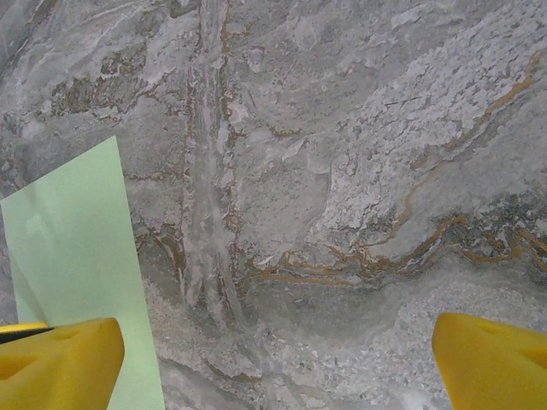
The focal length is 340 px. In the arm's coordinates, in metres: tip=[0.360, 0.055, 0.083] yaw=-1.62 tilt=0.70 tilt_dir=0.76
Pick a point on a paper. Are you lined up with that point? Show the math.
Paper: pixel (69, 231)
Going straight down, the gripper lands at: (355, 285)
Gap right in the image ≈ -0.233 m
Gap up in the image ≈ 0.023 m
Image right, in the arm's axes = (cos(yaw), sin(yaw)) = (cos(-1.62), sin(-1.62)) = (-0.049, -0.999)
Image up, in the arm's axes = (-sin(yaw), cos(yaw)) = (0.999, -0.049)
Move = gap right × image right + gap up × image up = -0.233 × (-0.049, -0.999) + 0.023 × (0.999, -0.049) = (0.034, 0.232) m
Goal = tip + move = (0.360, 0.055) + (0.034, 0.232) = (0.394, 0.287) m
Distance to move = √(0.034² + 0.232²) = 0.234 m
Lined up (within 0.02 m)? 0.234 ≥ 0.02, so no
